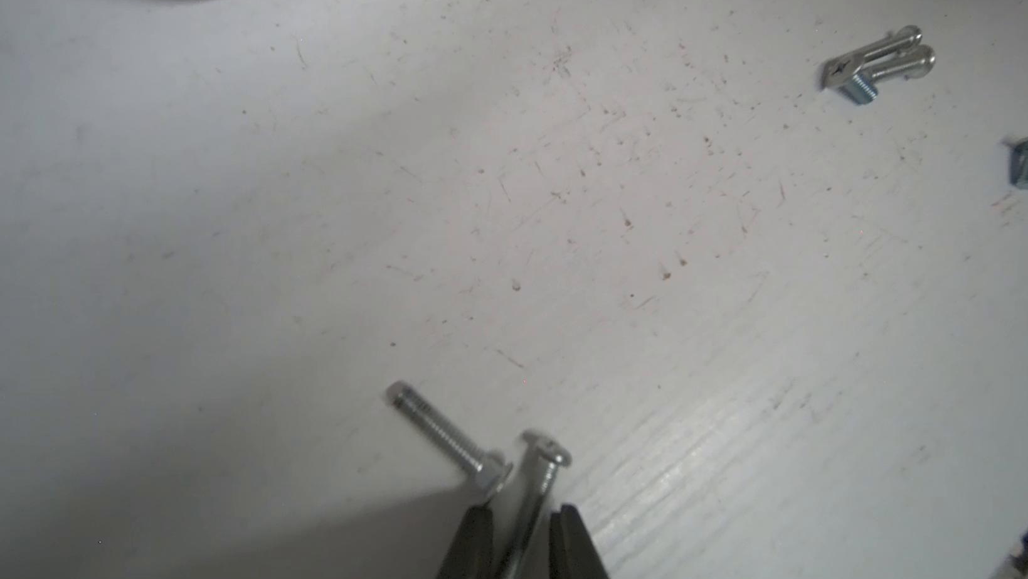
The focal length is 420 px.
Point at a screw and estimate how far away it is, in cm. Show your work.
Position in the image: (488, 467)
Endpoints: (396, 381), (503, 484)
Span in the image = √((503 - 396)² + (484 - 381)²) = 149 px
Real span ≈ 3.5 cm
Distance = focal length · real span / span in the image = 420 · 3.5 / 149 = 9.9 cm
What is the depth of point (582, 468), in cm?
10.5
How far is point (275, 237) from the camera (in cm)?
10.6
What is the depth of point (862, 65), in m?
0.134
